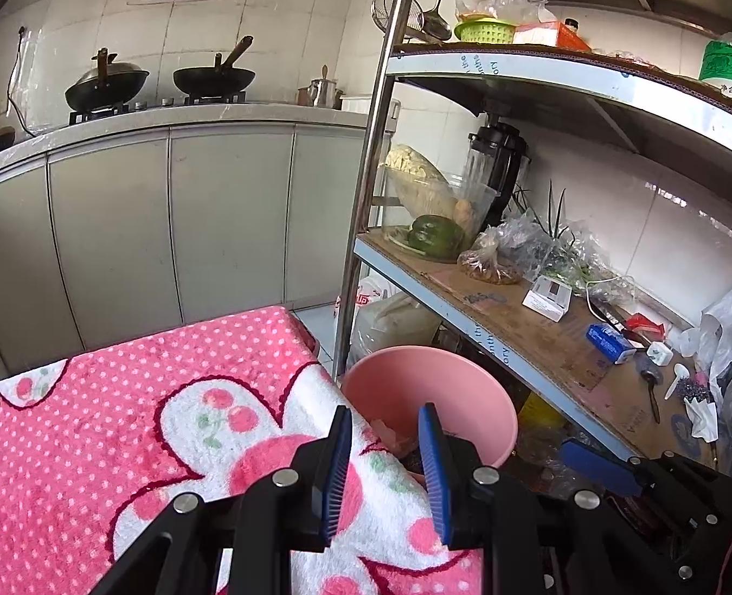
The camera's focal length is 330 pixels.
checking depth order, the pink polka-dot towel near <119, 424> or the spot at pixel <317, 300> nearer the camera? Tell me briefly.
Answer: The pink polka-dot towel near <119, 424> is closest.
Find a pink bucket and give the pixel.
Answer: <434, 375>
